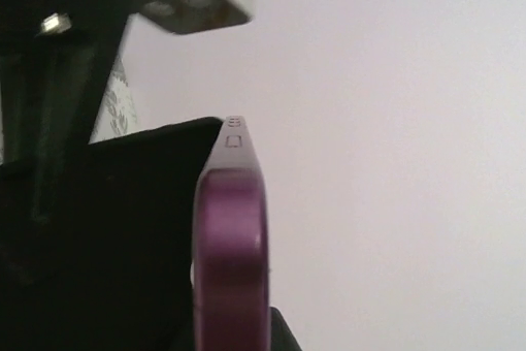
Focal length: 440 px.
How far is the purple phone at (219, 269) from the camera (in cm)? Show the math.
Physical span ≈ 1.0 cm
Endpoints: (193, 270), (268, 268)
Span in the image = √((268 − 193)² + (270 − 268)²) = 75 px
Distance = focal length × physical span ÷ span in the image = 440 × 1.0 ÷ 75 = 5.9 cm
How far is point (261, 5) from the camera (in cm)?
52.1
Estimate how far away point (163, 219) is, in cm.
14.0
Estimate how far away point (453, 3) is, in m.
0.44
